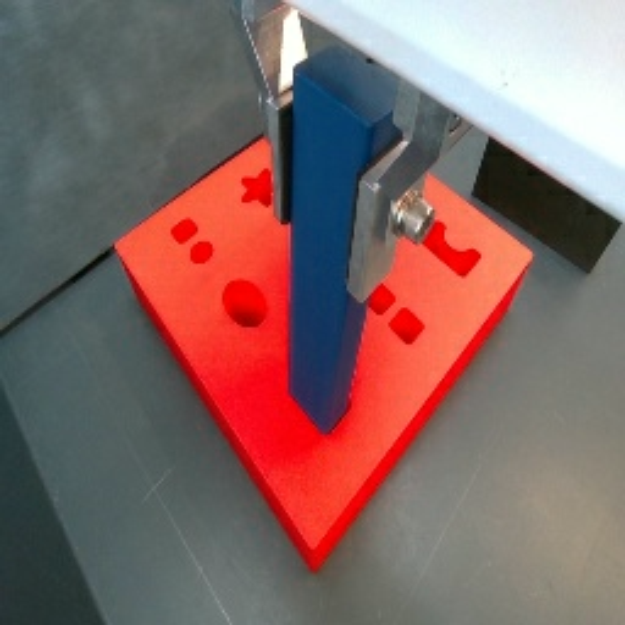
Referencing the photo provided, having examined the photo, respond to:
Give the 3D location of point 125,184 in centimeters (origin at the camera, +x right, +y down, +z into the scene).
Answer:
(-17.2, -9.4, 36.4)

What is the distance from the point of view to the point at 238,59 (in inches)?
16.43

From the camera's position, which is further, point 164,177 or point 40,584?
point 164,177

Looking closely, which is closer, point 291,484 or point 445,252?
point 291,484

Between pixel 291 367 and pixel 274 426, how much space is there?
0.100 ft

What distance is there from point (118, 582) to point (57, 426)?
0.105 m

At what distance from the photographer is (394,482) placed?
25.9 centimetres

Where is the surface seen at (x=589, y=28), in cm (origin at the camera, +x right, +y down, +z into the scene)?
(4.8, -3.6, 6.4)

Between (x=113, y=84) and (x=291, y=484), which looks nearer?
(x=291, y=484)

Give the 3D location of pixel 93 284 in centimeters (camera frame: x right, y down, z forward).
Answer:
(-19.2, -2.1, 34.6)

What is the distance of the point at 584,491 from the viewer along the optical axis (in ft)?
0.832

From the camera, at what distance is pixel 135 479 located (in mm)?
263

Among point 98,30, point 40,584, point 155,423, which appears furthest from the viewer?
point 98,30

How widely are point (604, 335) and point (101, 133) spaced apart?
0.458 meters

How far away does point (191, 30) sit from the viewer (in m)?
0.391

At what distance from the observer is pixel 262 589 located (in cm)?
23.1

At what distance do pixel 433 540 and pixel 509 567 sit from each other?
46 millimetres

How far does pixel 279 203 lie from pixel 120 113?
28.7 cm

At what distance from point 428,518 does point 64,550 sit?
0.759 feet

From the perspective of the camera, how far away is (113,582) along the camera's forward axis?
0.234 m

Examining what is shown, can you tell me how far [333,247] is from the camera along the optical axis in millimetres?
145

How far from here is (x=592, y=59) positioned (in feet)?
0.205

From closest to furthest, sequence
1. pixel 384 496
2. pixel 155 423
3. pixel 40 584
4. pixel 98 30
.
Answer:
pixel 40 584 < pixel 384 496 < pixel 155 423 < pixel 98 30
